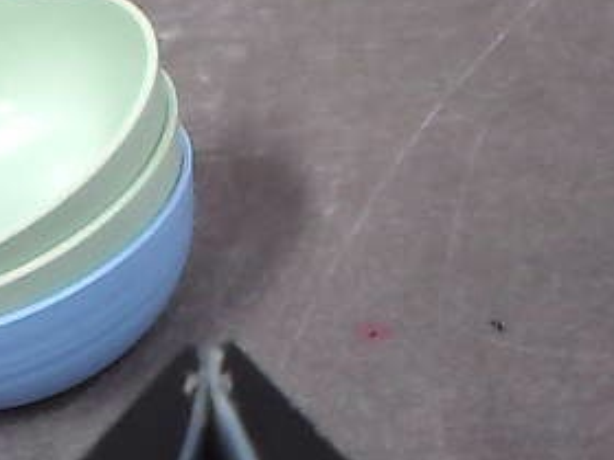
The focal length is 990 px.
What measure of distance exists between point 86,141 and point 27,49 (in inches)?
1.56

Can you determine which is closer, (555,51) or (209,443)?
(209,443)

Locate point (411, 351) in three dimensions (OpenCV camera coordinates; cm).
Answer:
(3.1, 3.6, 30.3)

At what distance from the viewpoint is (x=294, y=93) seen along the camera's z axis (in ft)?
1.450

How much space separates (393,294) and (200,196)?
103 millimetres

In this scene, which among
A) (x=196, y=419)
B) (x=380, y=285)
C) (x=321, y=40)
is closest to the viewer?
(x=196, y=419)

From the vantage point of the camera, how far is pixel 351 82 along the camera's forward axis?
0.440 meters

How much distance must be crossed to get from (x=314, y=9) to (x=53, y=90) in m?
0.192

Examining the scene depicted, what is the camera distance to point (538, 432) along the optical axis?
0.890 ft

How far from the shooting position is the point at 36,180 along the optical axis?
14.55 inches

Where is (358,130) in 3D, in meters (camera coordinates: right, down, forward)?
(0.021, -0.041, 0.407)

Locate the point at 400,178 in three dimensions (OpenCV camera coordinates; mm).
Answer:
(35, -19, 374)

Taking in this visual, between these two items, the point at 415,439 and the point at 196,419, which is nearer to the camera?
the point at 196,419

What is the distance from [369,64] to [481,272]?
0.155 metres

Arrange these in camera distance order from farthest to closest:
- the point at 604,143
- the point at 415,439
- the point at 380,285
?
the point at 604,143
the point at 380,285
the point at 415,439

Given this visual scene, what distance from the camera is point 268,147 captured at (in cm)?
41.1

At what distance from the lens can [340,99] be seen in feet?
1.407

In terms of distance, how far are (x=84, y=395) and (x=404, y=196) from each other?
136 millimetres

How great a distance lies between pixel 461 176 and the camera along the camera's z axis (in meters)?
0.368

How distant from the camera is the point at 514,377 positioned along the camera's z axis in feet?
0.945

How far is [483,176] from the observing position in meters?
0.366

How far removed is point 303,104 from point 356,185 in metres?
0.071

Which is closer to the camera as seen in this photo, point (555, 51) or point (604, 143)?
point (604, 143)
